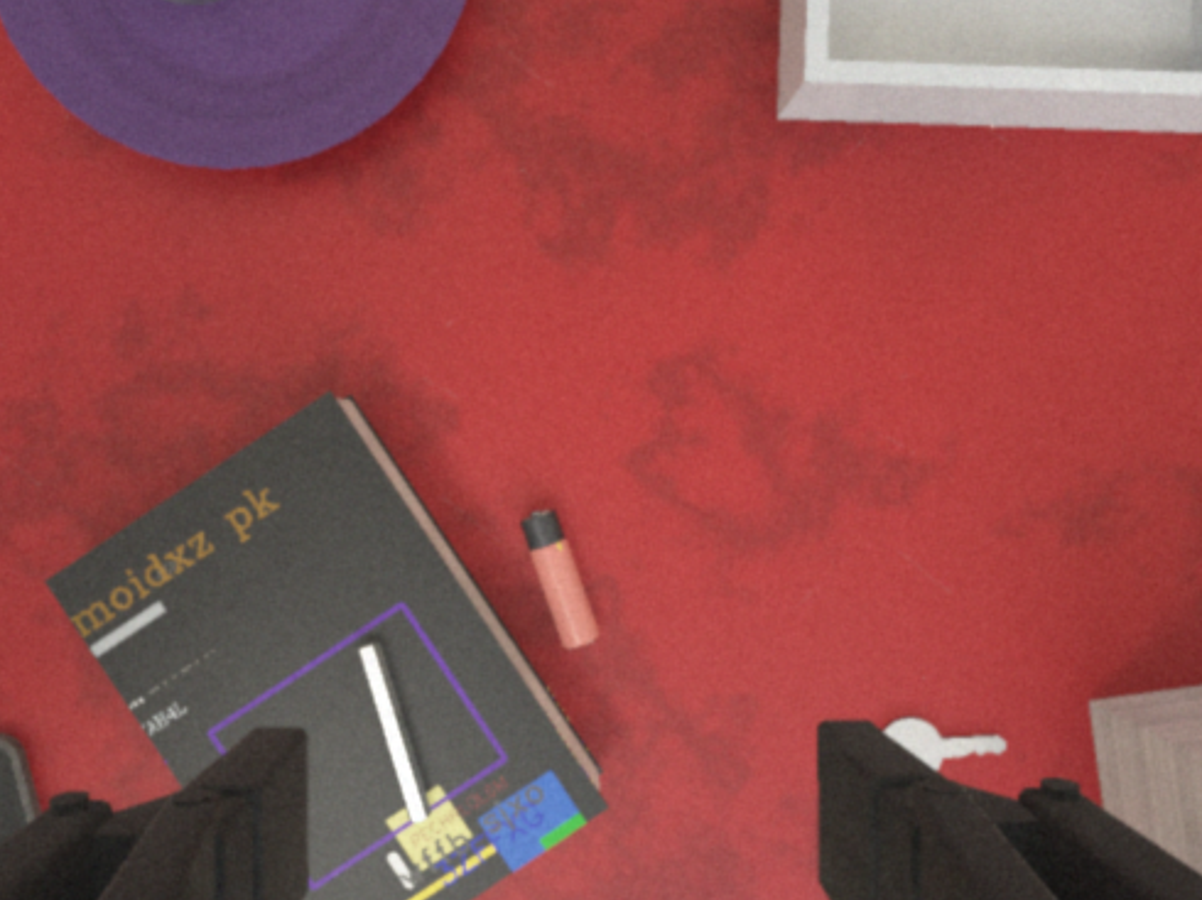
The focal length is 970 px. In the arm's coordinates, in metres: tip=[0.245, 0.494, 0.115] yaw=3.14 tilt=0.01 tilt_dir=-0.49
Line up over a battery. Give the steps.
Battery: pixel (560, 577)
Where the gripper would land: (555, 593)
Error right in the image ≈ 0.001 m
Error up in the image ≈ 0.007 m
Image right, in the arm's axes = (cos(yaw), sin(yaw)) = (cos(3.14), sin(3.14)) = (-1.000, 0.002)
Image up, in the arm's axes = (-sin(yaw), cos(yaw)) = (-0.002, -1.000)
Move = error right · image right + error up · image up = 0.001 · (-1.000, 0.002) + 0.007 · (-0.002, -1.000) = (-0.001, -0.007) m
Goal = tip + move = (0.245, 0.494) + (-0.001, -0.007) = (0.244, 0.487) m
Length of the move = √((-0.001)² + (-0.007)²) = 0.007 m
Lined up before the move (within 0.02 m)? 0.007 < 0.02, so yes
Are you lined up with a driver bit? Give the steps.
Driver bit: pixel (393, 732)
Where the gripper would land: (555, 593)
Error right in the image ≈ -0.055 m
Error up in the image ≈ -0.041 m
Image right, in the arm's axes = (cos(yaw), sin(yaw)) = (cos(3.14), sin(3.14)) = (-1.000, 0.002)
Image up, in the arm's axes = (-sin(yaw), cos(yaw)) = (-0.002, -1.000)
Move = error right · image right + error up · image up = -0.055 · (-1.000, 0.002) + (-0.041) · (-0.002, -1.000) = (0.055, 0.041) m
Goal = tip + move = (0.245, 0.494) + (0.055, 0.041) = (0.300, 0.535) m
Length of the move = √(0.055² + 0.041²) = 0.069 m
Lined up (within 0.02 m)? 0.069 ≥ 0.02, so no
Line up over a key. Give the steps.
Key: pixel (933, 744)
Where the gripper would land: (555, 593)
Error right in the image ≈ 0.142 m
Error up in the image ≈ -0.060 m
Image right, in the arm's axes = (cos(yaw), sin(yaw)) = (cos(3.14), sin(3.14)) = (-1.000, 0.002)
Image up, in the arm's axes = (-sin(yaw), cos(yaw)) = (-0.002, -1.000)
Move = error right · image right + error up · image up = 0.142 · (-1.000, 0.002) + (-0.060) · (-0.002, -1.000) = (-0.142, 0.060) m
Goal = tip + move = (0.245, 0.494) + (-0.142, 0.060) = (0.103, 0.554) m
Length of the move = √((-0.142)² + 0.060²) = 0.154 m
Lined up before the move (within 0.02 m)? 0.154 ≥ 0.02, so no
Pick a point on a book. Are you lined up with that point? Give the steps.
Book: pixel (283, 643)
Where the gripper would land: (555, 593)
Error right in the image ≈ -0.094 m
Error up in the image ≈ -0.012 m
Image right, in the arm's axes = (cos(yaw), sin(yaw)) = (cos(3.14), sin(3.14)) = (-1.000, 0.002)
Image up, in the arm's axes = (-sin(yaw), cos(yaw)) = (-0.002, -1.000)
Move = error right · image right + error up · image up = -0.094 · (-1.000, 0.002) + (-0.012) · (-0.002, -1.000) = (0.094, 0.012) m
Goal = tip + move = (0.245, 0.494) + (0.094, 0.012) = (0.339, 0.506) m
Length of the move = √(0.094² + 0.012²) = 0.095 m
Lined up (within 0.02 m)? 0.095 ≥ 0.02, so no
